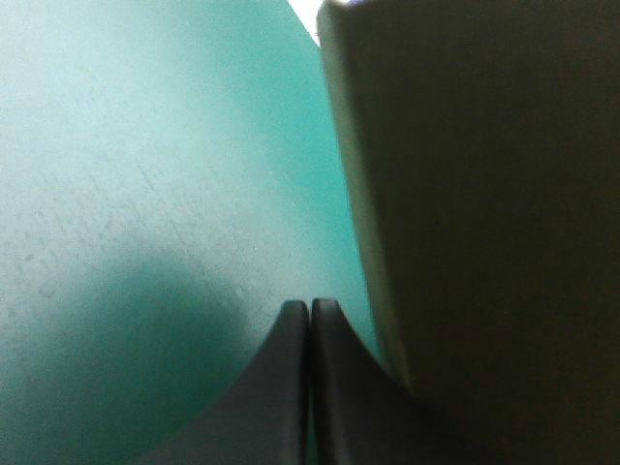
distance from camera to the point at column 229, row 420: 2.7 in.
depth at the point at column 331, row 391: 3.0 in.
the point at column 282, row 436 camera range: 2.5 in.
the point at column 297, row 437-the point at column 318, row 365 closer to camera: The point at column 297, row 437.
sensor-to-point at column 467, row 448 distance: 2.4 in.
